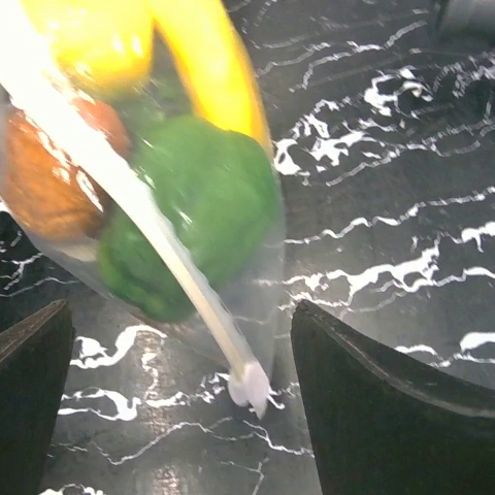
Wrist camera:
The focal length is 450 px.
Going from the green pepper located at (202, 164) to the yellow lemon located at (96, 30) in camera left/right, up/down and forward/back terms: 4.5 cm left, 5.7 cm up and 0.2 cm forward.
In image terms, the vertical direction the bag located at (80, 64) must move to reach the green pepper located at (202, 164) is down.
For the bag located at (80, 64) to get to the green pepper located at (202, 164), it must be dragged across the image to the right.
